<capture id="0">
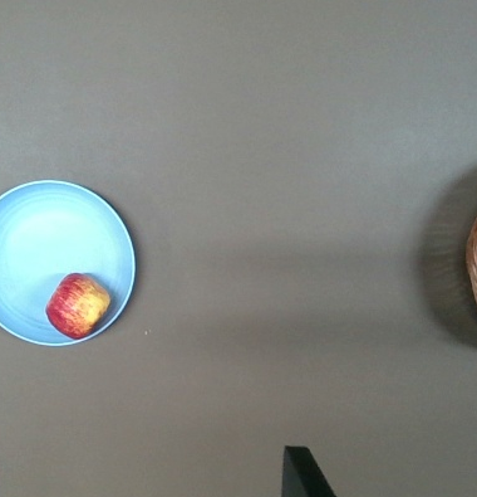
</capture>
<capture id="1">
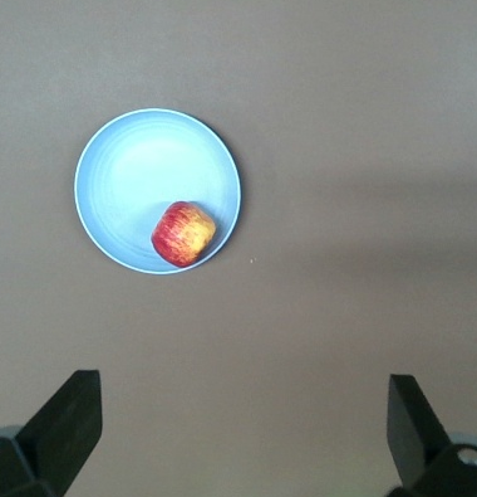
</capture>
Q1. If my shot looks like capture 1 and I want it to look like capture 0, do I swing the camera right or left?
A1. right

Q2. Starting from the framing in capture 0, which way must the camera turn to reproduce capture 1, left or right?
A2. left

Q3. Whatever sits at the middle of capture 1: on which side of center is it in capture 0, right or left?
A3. left

